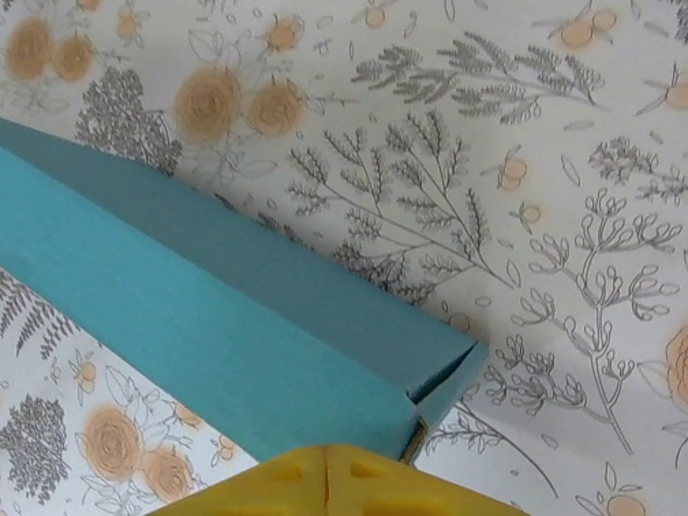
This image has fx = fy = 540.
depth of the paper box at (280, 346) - 5 in
